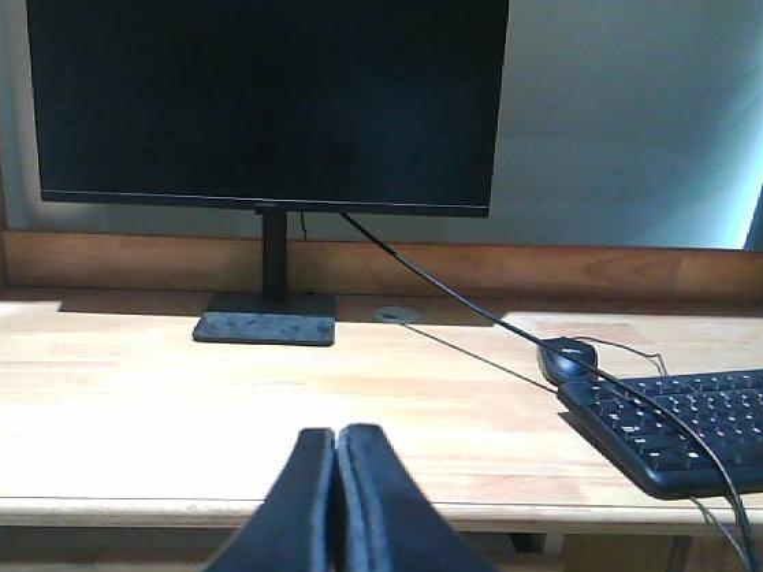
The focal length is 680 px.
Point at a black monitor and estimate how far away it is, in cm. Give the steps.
Position in the image: (264, 101)
Endpoints: (38, 172), (492, 172)
Apparent span = 492 - 38 = 454 px
Physical span ~ 52.9 cm
Distance from the camera = focal length * physical span / apparent span = 680 * 52.9 / 454 = 79.2 cm
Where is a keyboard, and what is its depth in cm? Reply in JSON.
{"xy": [721, 412], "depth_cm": 62.5}
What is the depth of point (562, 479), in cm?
56.4
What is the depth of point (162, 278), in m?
0.987
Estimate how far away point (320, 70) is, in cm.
76.3
